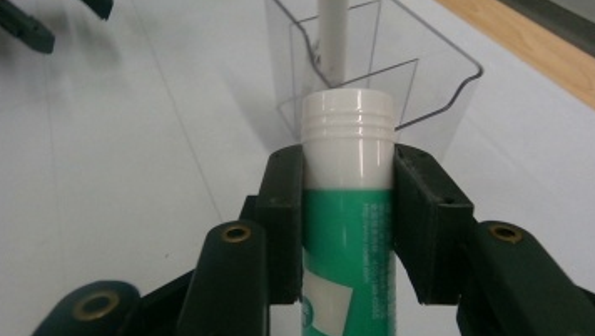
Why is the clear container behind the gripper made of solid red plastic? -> It isn't red; the container is see-through and colourless.
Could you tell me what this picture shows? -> A dark gripper is holding a green and white tube upright in front of a clear, open-topped container on a pale surface.
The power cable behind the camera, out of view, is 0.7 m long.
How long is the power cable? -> 0.7 m
Guess how far the point seen at (333, 19) is from the lens. -> 14.4 centimetres
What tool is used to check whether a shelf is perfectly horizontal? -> A spirit level
